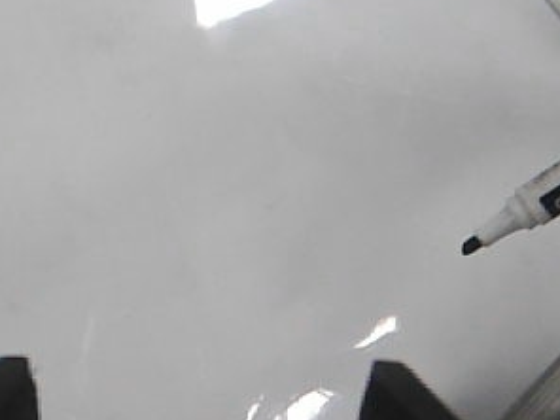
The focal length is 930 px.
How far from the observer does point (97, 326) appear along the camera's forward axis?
1.072 ft

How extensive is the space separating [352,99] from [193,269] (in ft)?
0.461

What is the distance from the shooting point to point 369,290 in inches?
16.11

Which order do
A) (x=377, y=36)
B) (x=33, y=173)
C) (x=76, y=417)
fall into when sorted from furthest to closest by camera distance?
1. (x=377, y=36)
2. (x=33, y=173)
3. (x=76, y=417)

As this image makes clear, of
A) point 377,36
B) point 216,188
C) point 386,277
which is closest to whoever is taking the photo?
point 216,188

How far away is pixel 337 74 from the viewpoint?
458 mm

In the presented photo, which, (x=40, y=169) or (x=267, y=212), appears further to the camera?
(x=267, y=212)

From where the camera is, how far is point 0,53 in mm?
352

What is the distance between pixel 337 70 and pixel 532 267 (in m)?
0.137

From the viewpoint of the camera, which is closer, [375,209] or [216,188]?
[216,188]

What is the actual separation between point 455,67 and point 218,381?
0.249 m

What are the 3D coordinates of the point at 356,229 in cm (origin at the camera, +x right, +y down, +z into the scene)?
(3.4, 0.9, 42.0)

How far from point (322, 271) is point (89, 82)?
0.411 ft

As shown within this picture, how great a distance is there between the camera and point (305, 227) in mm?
403

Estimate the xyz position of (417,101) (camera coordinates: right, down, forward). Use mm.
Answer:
(70, -56, 484)

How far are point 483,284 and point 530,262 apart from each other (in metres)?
0.041

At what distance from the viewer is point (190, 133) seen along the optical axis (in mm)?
388

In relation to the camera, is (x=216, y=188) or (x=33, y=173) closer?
(x=33, y=173)

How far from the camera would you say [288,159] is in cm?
41.4

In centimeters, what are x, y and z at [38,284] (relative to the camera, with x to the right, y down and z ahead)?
(-8.4, 2.6, 32.0)

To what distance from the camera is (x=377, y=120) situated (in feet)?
1.509

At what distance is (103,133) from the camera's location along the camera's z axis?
36.3 cm

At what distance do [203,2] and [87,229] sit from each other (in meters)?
0.139
